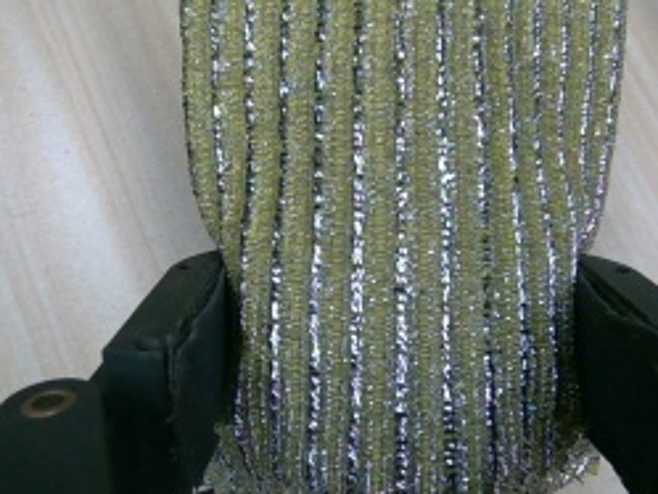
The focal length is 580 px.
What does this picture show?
A yellowish-green, textured object with shiny silvery stripes is held between two black gripper fingers above a pale surface.

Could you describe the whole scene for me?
A close-up view shows a soft-looking olive-yellow item covered in glittery silver lines running along its length. Dark gripper fingers press on it from the left and right. Behind it is a light, beige surface with faint streaks that resemble wood grain.

Camera-wise, point column 38, row 93 or point column 421, row 416, which is closer?
point column 421, row 416

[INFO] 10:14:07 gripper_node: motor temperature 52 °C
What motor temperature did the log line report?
The log reported a motor temperature of 52 °C.

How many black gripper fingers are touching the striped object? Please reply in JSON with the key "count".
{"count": 2}

Checking: how far is the sponge at column 405, row 204 from my camera right now, in mm?
81

